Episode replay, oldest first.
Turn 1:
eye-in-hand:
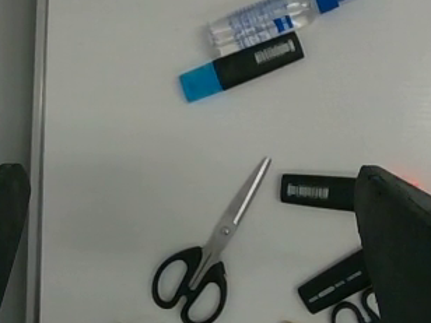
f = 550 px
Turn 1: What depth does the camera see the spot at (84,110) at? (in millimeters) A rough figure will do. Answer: 497 mm
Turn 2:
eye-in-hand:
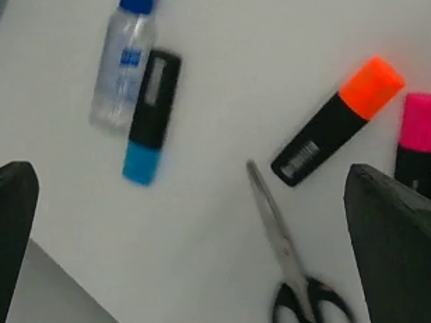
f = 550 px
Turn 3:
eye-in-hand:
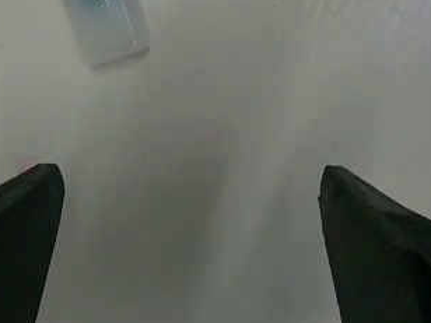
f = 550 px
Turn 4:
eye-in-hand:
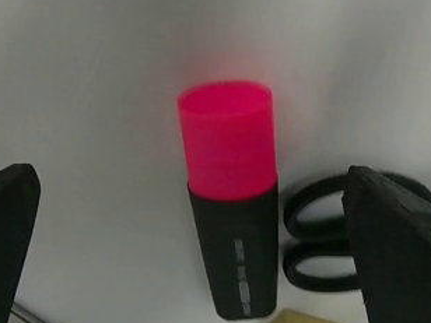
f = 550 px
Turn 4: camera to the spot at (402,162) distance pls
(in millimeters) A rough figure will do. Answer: 178 mm
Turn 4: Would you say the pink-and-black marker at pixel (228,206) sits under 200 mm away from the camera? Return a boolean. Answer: true
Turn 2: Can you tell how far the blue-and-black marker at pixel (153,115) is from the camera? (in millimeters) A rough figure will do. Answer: 395 mm
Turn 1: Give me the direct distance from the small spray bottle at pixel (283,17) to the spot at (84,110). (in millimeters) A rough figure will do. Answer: 199 mm
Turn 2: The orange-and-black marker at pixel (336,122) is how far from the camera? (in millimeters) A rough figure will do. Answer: 345 mm
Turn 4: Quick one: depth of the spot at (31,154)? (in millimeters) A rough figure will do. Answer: 170 mm
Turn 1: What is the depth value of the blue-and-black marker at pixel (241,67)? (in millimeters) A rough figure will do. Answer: 445 mm
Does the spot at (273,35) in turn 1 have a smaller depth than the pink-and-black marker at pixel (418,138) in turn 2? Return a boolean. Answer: false
